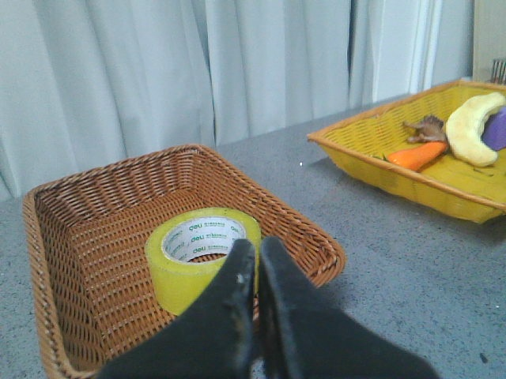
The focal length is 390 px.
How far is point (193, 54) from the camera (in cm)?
63.9
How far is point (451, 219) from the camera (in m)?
0.48
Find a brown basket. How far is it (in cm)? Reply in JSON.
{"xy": [90, 220], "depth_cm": 50.6}
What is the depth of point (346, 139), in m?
0.61
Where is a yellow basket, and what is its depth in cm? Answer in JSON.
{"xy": [480, 201], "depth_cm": 40.5}
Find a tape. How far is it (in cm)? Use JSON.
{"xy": [198, 233], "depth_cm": 40.8}
